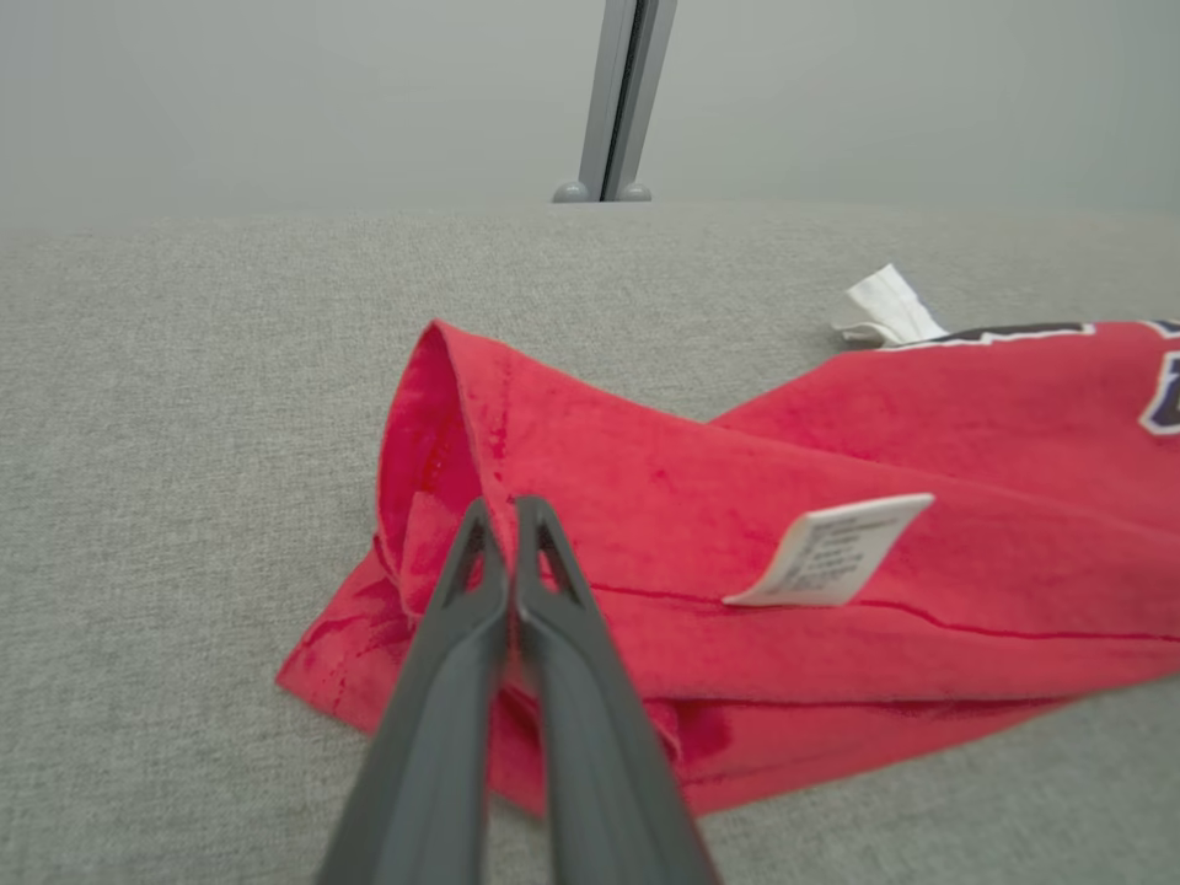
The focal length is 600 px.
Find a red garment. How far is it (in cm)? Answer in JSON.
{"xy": [1100, 563], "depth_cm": 13.6}
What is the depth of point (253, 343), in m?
0.23
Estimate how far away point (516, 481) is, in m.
0.12
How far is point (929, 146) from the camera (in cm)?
69.6
